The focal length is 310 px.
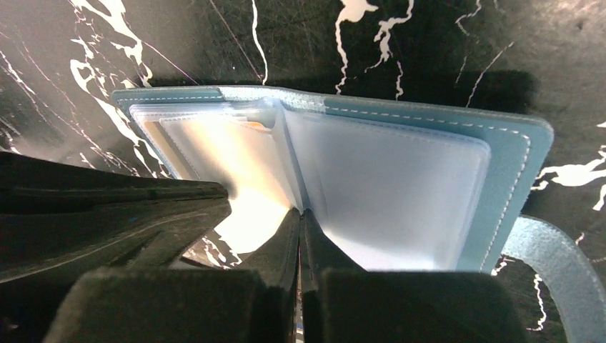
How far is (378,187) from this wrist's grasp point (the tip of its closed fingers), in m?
0.053

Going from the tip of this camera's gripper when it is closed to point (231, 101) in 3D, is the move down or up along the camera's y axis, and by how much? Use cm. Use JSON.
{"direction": "up", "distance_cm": 4.6}

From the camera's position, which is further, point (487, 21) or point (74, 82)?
point (74, 82)

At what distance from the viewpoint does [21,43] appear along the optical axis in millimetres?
145

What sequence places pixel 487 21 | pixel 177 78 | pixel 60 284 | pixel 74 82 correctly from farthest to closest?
pixel 74 82, pixel 177 78, pixel 60 284, pixel 487 21

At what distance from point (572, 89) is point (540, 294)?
0.350 ft

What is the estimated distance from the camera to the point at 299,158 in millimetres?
116

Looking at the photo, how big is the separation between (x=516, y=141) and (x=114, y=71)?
0.151m

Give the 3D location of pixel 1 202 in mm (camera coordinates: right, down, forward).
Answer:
(-77, 7, 78)

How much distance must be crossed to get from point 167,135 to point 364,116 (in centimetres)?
8.9

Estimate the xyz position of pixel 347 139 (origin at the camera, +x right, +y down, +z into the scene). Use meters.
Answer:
(0.014, -0.011, 0.098)

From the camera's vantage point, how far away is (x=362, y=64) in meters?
0.090

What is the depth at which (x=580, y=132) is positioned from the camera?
0.081 metres

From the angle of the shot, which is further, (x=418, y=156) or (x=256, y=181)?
(x=256, y=181)

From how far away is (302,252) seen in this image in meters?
0.093

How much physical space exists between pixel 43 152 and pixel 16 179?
0.672ft

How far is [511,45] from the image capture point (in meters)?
0.072

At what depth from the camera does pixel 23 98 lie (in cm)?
18.7

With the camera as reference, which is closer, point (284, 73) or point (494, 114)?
point (494, 114)

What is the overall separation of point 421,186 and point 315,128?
38mm

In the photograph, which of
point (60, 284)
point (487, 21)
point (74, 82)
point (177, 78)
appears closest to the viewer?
point (487, 21)

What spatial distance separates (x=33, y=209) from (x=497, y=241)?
13.5 centimetres

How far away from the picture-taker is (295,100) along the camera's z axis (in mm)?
101

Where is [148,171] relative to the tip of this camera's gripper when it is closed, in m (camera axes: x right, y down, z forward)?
(-0.096, -0.021, 0.045)

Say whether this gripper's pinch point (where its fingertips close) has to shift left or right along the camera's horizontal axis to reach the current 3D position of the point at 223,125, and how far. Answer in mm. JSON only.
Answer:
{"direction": "left", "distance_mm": 29}

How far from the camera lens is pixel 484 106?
85mm

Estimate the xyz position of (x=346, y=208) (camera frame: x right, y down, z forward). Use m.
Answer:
(0.017, 0.013, 0.123)
